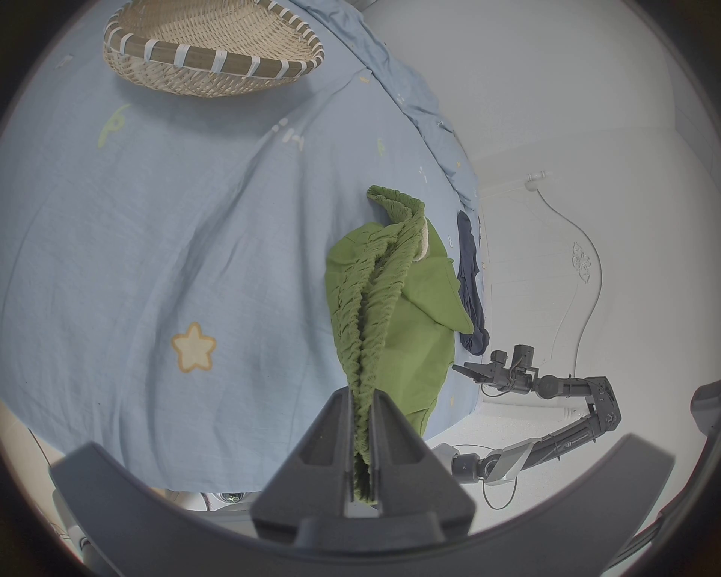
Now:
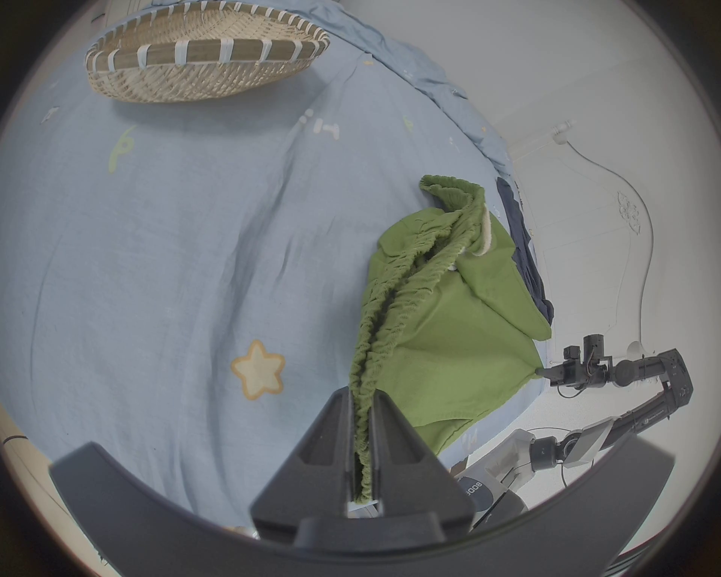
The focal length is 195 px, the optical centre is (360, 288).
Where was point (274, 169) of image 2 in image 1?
[238, 174]
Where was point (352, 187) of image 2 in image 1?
[305, 201]
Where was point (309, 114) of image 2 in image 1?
[283, 123]
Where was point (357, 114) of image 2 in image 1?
[331, 131]
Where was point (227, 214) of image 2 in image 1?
[188, 210]
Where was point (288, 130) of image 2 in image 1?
[260, 138]
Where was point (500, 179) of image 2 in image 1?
[462, 213]
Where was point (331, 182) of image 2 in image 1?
[286, 194]
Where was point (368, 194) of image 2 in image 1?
[319, 209]
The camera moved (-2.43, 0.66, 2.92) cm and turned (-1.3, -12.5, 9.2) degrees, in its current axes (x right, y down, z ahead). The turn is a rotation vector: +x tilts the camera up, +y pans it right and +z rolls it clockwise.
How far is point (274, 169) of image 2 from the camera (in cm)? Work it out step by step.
Match in image 1: (238, 174)
Lens distortion: too large to triangulate
Depth by eye ≈ 14.0 cm
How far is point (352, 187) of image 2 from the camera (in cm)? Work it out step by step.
Match in image 1: (305, 201)
Lens distortion: too large to triangulate
Depth by eye ≈ 18.4 cm
